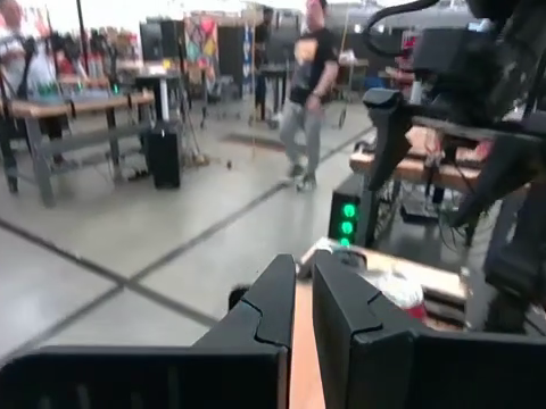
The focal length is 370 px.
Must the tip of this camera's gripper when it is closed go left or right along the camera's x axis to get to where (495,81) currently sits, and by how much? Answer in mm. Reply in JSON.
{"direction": "right", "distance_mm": 164}

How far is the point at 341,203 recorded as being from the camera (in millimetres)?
2276

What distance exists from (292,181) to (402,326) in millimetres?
3859

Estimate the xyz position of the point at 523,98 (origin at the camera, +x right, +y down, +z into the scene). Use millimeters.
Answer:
(215, -91, 320)

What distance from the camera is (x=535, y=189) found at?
0.557 m

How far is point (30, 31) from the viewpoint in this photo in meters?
3.273

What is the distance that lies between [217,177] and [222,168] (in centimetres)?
30.5

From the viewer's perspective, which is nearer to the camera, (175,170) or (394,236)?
(394,236)

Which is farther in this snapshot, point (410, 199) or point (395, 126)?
point (410, 199)

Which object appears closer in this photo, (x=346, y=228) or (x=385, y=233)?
(x=346, y=228)

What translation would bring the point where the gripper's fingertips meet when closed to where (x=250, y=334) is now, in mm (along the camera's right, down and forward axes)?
(-10, 2, -49)

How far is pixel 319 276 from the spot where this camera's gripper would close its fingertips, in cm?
2.4

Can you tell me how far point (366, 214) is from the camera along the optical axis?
79.17 inches

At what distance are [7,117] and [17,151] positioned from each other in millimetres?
521

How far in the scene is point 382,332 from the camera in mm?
62

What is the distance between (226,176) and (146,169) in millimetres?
881

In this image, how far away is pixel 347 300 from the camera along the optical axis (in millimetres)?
74

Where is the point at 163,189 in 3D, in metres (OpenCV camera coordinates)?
(-1.076, -0.149, 3.575)

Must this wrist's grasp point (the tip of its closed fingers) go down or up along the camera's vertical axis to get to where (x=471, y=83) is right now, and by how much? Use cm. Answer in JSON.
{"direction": "up", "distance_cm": 11.3}

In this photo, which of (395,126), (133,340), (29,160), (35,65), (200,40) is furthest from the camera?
(200,40)

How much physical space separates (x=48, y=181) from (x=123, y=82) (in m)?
1.200

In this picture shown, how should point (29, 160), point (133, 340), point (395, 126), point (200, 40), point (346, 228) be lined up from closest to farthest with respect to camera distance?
point (395, 126), point (133, 340), point (346, 228), point (29, 160), point (200, 40)

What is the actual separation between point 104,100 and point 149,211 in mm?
1074

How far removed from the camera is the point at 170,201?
3319mm

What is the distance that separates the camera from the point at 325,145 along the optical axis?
505.5 cm

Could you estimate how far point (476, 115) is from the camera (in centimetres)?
30.6

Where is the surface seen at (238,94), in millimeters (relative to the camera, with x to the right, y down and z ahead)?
(-529, -1662, 5584)
